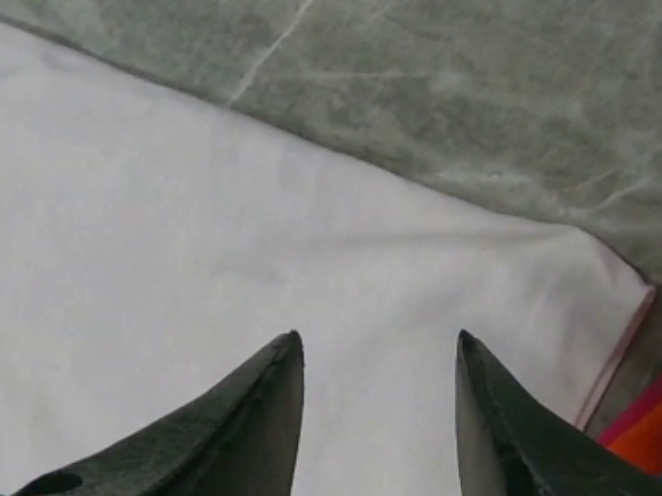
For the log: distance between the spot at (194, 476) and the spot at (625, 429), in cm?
About 15.4 cm

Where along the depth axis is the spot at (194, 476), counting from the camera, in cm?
About 8.1 cm

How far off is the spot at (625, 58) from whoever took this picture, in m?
About 0.188 m

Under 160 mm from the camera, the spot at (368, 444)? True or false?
False

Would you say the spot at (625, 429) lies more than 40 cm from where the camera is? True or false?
False

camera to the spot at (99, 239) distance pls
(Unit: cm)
About 23.9 cm

